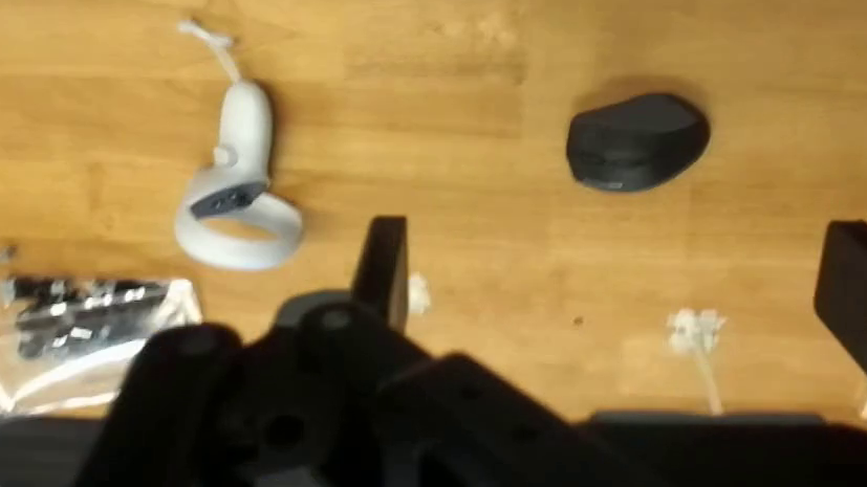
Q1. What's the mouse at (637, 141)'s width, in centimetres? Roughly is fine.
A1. It's about 7 cm across.

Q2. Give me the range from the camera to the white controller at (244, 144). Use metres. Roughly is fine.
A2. 0.58 m.

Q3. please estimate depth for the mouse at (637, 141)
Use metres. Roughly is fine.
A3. It's 0.55 m away.

